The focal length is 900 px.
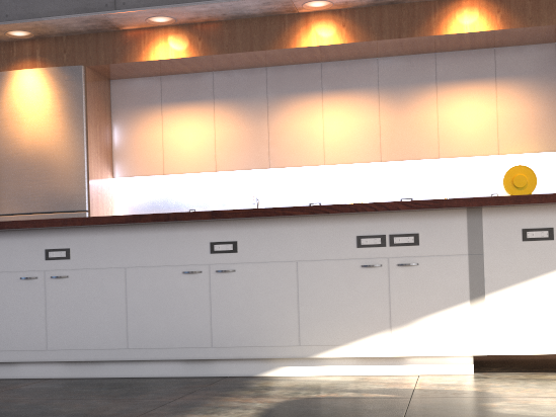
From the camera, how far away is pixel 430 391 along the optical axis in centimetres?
423

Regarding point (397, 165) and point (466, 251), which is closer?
point (466, 251)

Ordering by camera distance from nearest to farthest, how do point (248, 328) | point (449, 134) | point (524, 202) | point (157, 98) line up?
point (524, 202) → point (248, 328) → point (449, 134) → point (157, 98)

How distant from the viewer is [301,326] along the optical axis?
5.06 m

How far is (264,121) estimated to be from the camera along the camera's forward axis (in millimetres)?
7940

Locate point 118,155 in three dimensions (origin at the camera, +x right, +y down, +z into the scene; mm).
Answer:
(-1447, -481, 8179)

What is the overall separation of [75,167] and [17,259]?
2285 mm

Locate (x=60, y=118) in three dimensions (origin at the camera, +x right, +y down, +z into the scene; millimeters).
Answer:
(-1854, -760, 7664)

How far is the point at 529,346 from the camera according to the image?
190 inches

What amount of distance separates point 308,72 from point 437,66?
1.10 m

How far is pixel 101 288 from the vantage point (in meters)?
5.31

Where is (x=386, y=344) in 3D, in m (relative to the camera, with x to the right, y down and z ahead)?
(0.60, 0.76, 4.97)

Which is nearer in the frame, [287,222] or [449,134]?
[287,222]

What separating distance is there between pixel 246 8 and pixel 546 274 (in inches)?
138

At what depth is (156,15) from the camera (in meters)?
7.30

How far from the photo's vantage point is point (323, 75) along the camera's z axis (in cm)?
787

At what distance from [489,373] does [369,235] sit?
39.7 inches

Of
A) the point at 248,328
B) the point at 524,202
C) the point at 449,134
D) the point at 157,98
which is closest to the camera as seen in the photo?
the point at 524,202

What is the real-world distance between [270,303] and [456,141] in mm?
3133

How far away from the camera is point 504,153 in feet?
24.7

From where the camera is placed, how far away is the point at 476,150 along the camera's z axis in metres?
7.57

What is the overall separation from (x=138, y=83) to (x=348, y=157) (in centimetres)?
204

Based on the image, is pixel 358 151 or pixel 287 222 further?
pixel 358 151
